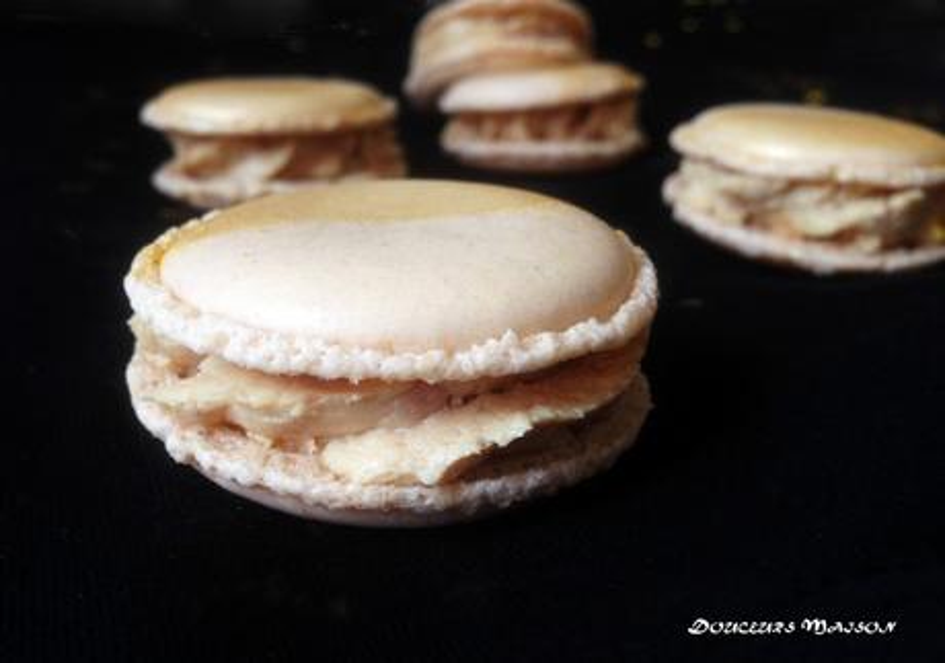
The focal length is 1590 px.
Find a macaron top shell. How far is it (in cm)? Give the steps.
Location: (397, 284)
Endpoints: (126, 284), (652, 284)
Size in pixels = 652 - 126 = 526 px
True size ~ 4.5 cm
Distance from the camera = focal length * true size / size in pixels = 1590 * 4.5 / 526 = 13.6 cm
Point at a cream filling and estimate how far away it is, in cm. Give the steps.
Location: (383, 411)
Endpoints: (144, 395), (617, 395)
Size in pixels = 617 - 144 = 473 px
True size ~ 4.0 cm
Distance from the camera = focal length * true size / size in pixels = 1590 * 4.0 / 473 = 13.4 cm
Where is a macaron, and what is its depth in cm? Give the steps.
Location: (393, 349)
Endpoints: (134, 349), (644, 345)
Size in pixels = sqrt((644 - 134)**2 + (349 - 345)**2) = 510 px
True size ~ 4.3 cm
Distance from the camera = focal length * true size / size in pixels = 1590 * 4.3 / 510 = 13.4 cm
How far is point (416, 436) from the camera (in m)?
0.13
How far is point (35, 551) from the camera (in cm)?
13.6
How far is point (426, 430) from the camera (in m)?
0.13
